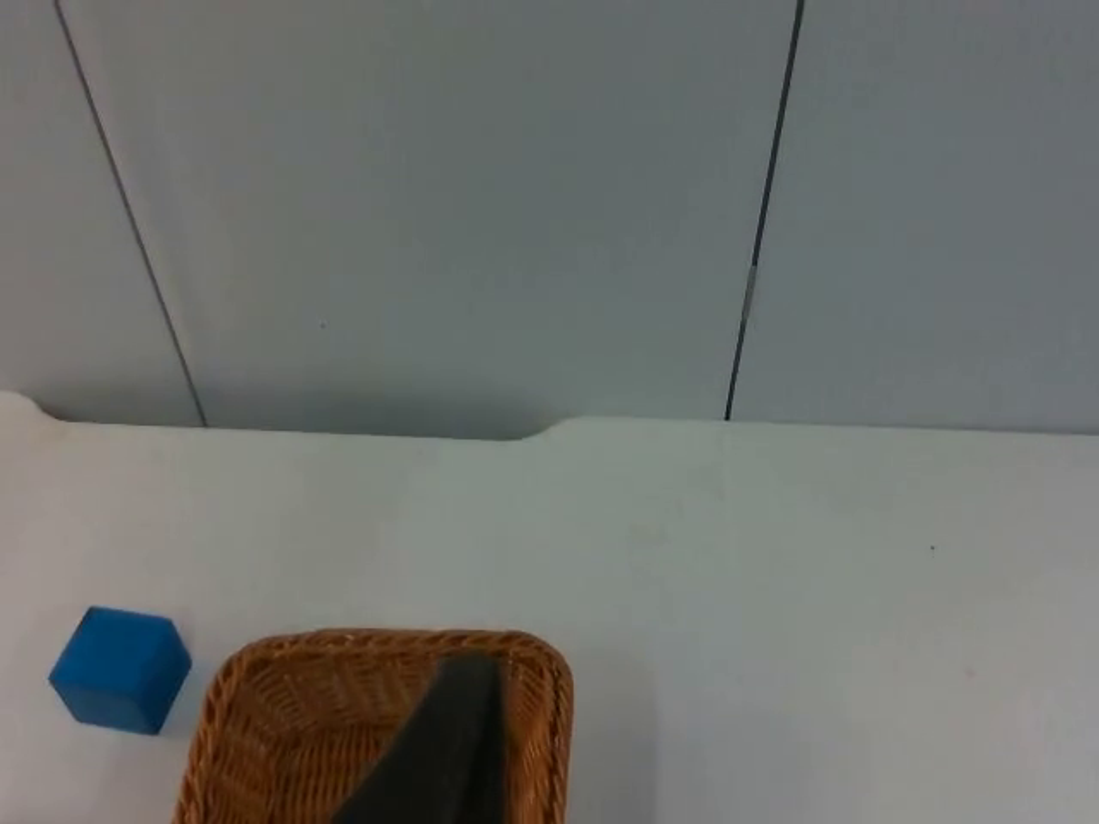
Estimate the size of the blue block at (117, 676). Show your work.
True size ~ 6.8 cm
Opposite edges: (94, 724), (147, 614)
Size in the image = sqrt((147 - 94)**2 + (724 - 614)**2) = 122 px
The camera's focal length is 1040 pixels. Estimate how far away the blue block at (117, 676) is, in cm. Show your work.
Depth = focal length * true size / size in the image = 1040 * 6.8 / 122 = 58.0 cm
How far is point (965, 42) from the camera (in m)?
0.536
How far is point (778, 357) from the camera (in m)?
0.715
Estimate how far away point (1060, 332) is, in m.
0.684
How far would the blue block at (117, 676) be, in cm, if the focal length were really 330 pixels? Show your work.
Depth = focal length * true size / size in the image = 330 * 6.8 / 122 = 18.4 cm
